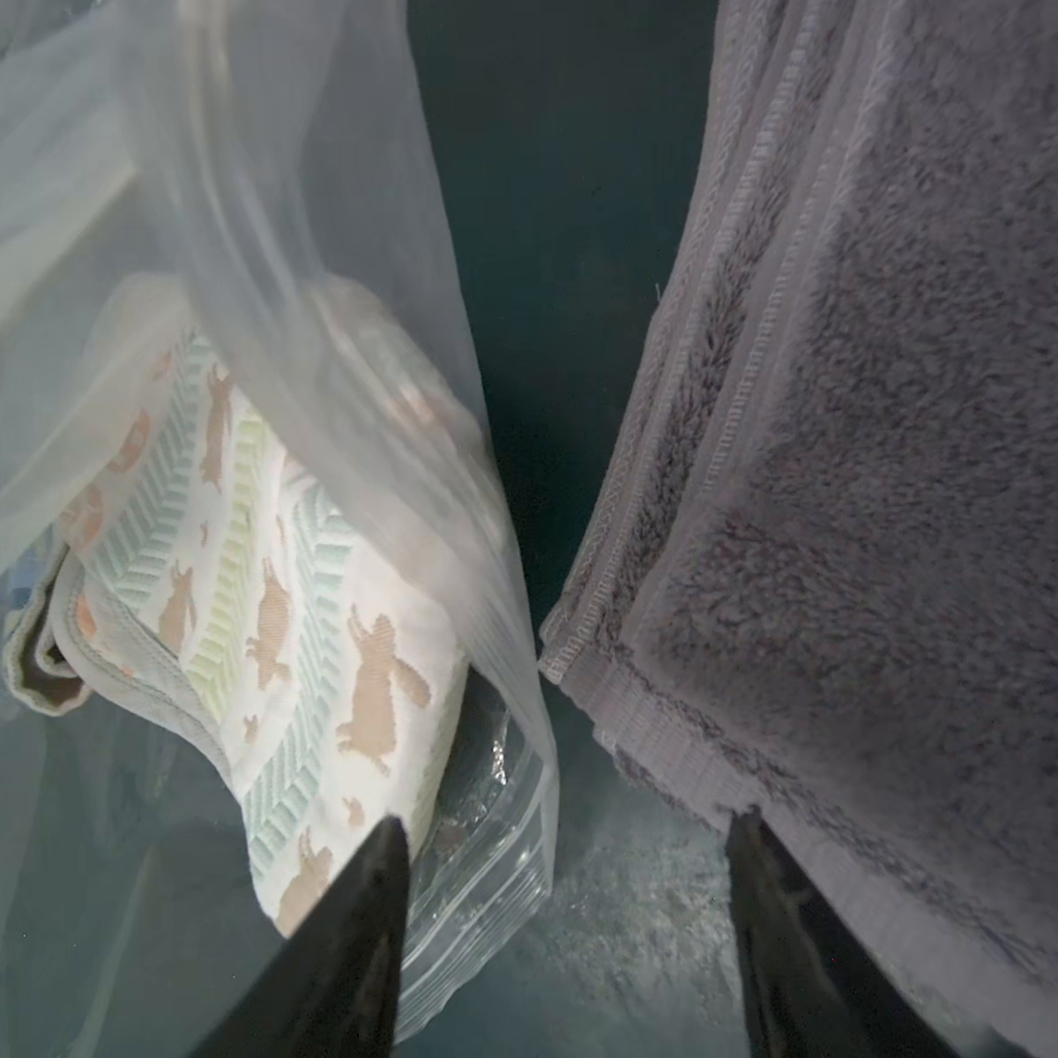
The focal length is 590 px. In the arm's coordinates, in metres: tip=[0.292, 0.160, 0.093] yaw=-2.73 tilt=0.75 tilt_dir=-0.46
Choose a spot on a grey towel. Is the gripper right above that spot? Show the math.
Grey towel: at (1001, 614)
Where the gripper would land: (671, 762)
Gap right in the image ≈ 0.065 m
Gap up in the image ≈ 0.036 m
Image right, in the arm's axes = (cos(yaw), sin(yaw)) = (cos(-2.73), sin(-2.73)) = (-0.916, -0.400)
Image up, in the arm's axes = (-sin(yaw), cos(yaw)) = (0.400, -0.916)
Move = gap right · image right + gap up · image up = 0.065 · (-0.916, -0.400) + 0.036 · (0.400, -0.916) = (-0.045, -0.059) m
Target = tip + move = (0.292, 0.160) + (-0.045, -0.059) = (0.247, 0.101) m
Length of the move = √((-0.045)² + (-0.059)²) = 0.074 m
Lined up (within 0.02 m)? 0.074 ≥ 0.02, so no
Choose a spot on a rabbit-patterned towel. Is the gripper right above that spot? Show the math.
Rabbit-patterned towel: at (231, 614)
Where the gripper would land: (671, 762)
Gap right in the image ≈ -0.152 m
Gap up in the image ≈ 0.029 m
Image right, in the arm's axes = (cos(yaw), sin(yaw)) = (cos(-2.73), sin(-2.73)) = (-0.916, -0.400)
Image up, in the arm's axes = (-sin(yaw), cos(yaw)) = (0.400, -0.916)
Move = gap right · image right + gap up · image up = -0.152 · (-0.916, -0.400) + 0.029 · (0.400, -0.916) = (0.151, 0.034) m
Target = tip + move = (0.292, 0.160) + (0.151, 0.034) = (0.443, 0.194) m
Length of the move = √(0.151² + 0.034²) = 0.155 m
Lined up (within 0.02 m)? 0.155 ≥ 0.02, so no
